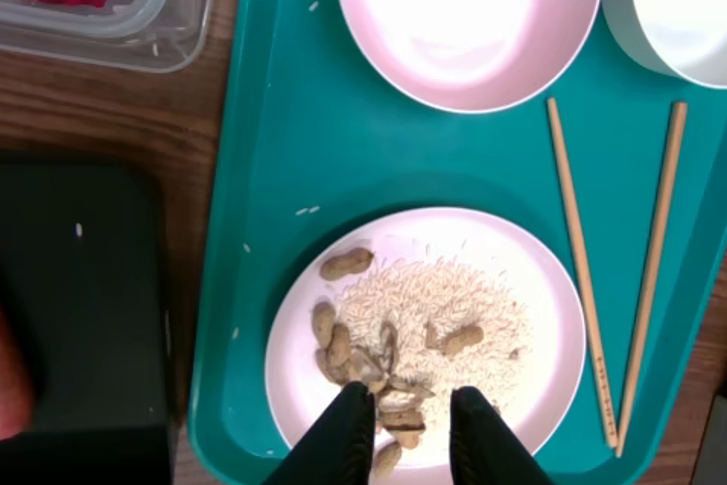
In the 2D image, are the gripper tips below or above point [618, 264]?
below

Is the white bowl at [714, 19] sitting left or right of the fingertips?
right

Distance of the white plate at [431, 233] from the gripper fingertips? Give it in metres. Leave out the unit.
0.186

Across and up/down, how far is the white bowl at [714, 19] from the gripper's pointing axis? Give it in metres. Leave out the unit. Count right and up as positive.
(0.172, 0.058)

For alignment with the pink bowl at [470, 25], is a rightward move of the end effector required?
yes

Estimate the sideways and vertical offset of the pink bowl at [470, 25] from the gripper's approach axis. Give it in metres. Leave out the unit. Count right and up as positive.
(0.030, 0.056)

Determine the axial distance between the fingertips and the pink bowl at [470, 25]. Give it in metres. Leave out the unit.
0.205

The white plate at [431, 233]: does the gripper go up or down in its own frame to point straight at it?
down

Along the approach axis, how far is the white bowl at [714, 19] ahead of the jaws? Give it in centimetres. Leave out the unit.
23.5

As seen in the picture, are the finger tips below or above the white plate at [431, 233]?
below

